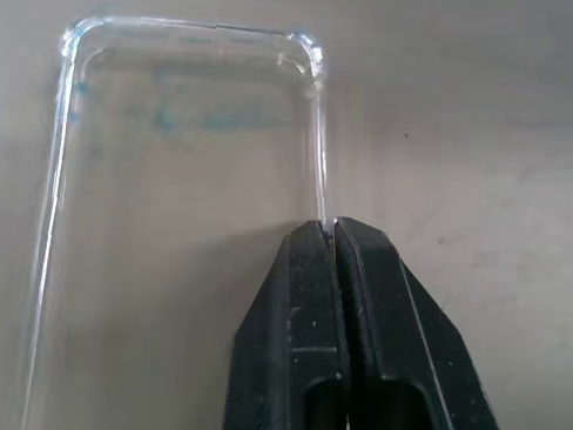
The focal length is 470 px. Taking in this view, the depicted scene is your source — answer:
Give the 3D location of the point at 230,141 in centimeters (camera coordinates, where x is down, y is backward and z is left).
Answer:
(-1.7, -10.5, 1.3)

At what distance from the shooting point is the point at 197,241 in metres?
0.098

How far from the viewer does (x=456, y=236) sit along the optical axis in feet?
0.346

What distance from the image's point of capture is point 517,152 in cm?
11.4

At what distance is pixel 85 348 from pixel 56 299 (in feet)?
0.037

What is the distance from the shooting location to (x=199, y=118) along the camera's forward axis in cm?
10.5

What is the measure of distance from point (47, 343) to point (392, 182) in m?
0.080

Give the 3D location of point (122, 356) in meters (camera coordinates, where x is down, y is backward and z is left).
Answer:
(0.027, -0.089, 0.032)

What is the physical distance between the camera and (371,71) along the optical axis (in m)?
0.114

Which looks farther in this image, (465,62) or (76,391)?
(465,62)

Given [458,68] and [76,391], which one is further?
[458,68]

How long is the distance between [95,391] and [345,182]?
6.7cm

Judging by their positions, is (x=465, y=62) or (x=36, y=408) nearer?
(x=36, y=408)

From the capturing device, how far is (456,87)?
116mm

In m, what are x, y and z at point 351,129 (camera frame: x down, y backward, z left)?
(-0.020, -0.110, -0.015)

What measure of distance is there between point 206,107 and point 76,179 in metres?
0.032

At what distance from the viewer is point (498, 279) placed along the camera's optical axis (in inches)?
4.09

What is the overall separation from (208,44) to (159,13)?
0.014 metres

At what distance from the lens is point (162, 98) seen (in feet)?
0.345

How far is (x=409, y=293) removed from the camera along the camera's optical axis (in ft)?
0.222

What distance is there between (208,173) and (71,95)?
0.035 meters
